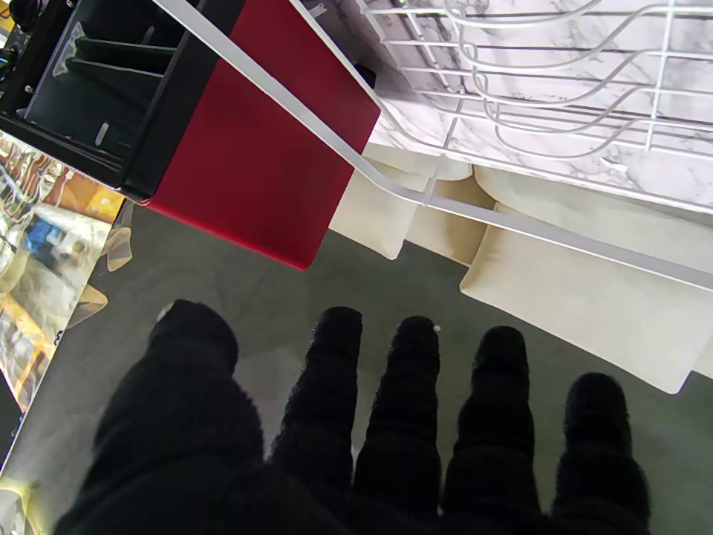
Prompt: Say whether the spot at column 682, row 155 sits closer to the lens than the spot at column 33, row 503 does. (Y/N)
Response: Y.

Prompt: Checking: how far is the spot at column 22, row 387 from my camera right now?
Response: 152.5 centimeters.

Prompt: From the camera's point of view, how much farther is the spot at column 9, row 346 than the spot at column 509, row 298?
Response: 108.2 centimeters.

